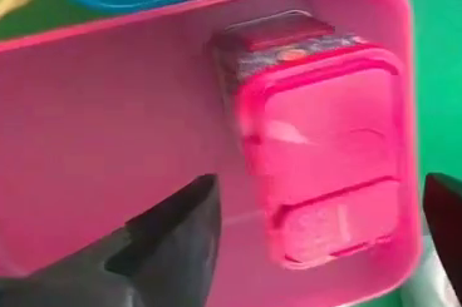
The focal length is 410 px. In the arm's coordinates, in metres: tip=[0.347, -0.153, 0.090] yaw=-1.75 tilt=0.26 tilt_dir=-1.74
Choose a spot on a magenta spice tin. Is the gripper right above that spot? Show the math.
Magenta spice tin: pixel (316, 147)
Spot straight below the gripper: (327, 188)
Offset right in the image ≈ -0.003 m
Offset up in the image ≈ 0.012 m
Image right, in the arm's axes = (cos(yaw), sin(yaw)) = (cos(-1.75), sin(-1.75)) = (-0.178, -0.984)
Image up, in the arm's axes = (-sin(yaw), cos(yaw)) = (0.984, -0.178)
Move = offset right × image right + offset up × image up = -0.003 × (-0.178, -0.984) + 0.012 × (0.984, -0.178) = (0.012, 0.001) m
Target = tip + move = (0.347, -0.153) + (0.012, 0.001) = (0.359, -0.152) m
Length of the move = √(0.012² + 0.001²) = 0.012 m
Lined up (within 0.02 m)? 0.012 < 0.02, so yes
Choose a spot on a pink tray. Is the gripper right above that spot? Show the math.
Pink tray: pixel (73, 159)
Spot straight below the gripper: (327, 188)
Offset right in the image ≈ -0.086 m
Offset up in the image ≈ -0.021 m, ignoring height (the point only appears above the landing spot because of the viewpoint)
Image right, in the arm's axes = (cos(yaw), sin(yaw)) = (cos(-1.75), sin(-1.75)) = (-0.178, -0.984)
Image up, in the arm's axes = (-sin(yaw), cos(yaw)) = (0.984, -0.178)
Move = offset right × image right + offset up × image up = -0.086 × (-0.178, -0.984) + (-0.021) × (0.984, -0.178) = (-0.005, 0.088) m
Target = tip + move = (0.347, -0.153) + (-0.005, 0.088) = (0.342, -0.065) m
Length of the move = √((-0.005)² + 0.088²) = 0.088 m
Lined up (within 0.02 m)? 0.088 ≥ 0.02, so no
